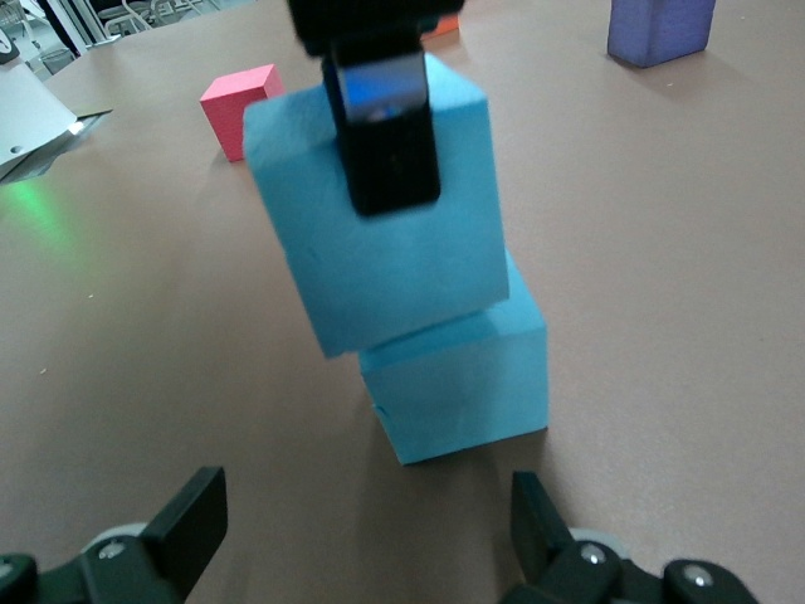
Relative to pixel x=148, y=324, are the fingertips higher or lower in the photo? In the photo, the fingertips appear lower than pixel x=148, y=324.
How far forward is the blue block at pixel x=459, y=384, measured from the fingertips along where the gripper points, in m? Only counting the approach direction, the blue block at pixel x=459, y=384 is forward of the fingertip plane by 0.010 m.
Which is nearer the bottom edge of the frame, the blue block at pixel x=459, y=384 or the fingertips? The fingertips are closer to the bottom edge than the blue block at pixel x=459, y=384.
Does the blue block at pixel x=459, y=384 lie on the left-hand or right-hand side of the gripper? In the photo, the blue block at pixel x=459, y=384 is found to the right of the gripper.
